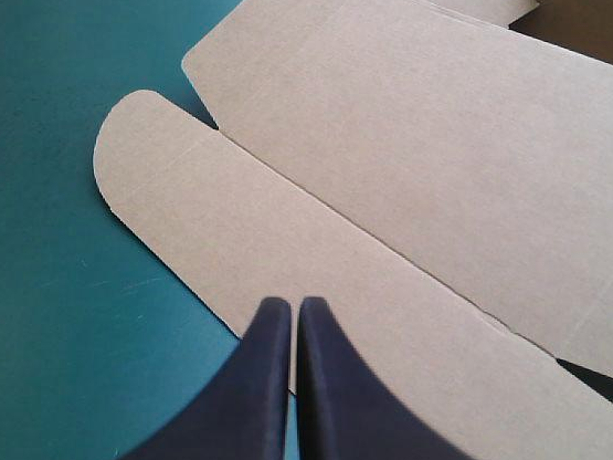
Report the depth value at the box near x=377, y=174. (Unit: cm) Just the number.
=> 35.8
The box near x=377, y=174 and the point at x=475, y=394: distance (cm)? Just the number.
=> 14.6
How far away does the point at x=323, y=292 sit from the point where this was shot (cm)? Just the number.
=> 32.3
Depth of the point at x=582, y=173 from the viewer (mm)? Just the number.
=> 319
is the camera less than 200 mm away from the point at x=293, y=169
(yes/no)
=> No
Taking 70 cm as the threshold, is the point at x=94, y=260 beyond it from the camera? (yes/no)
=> No
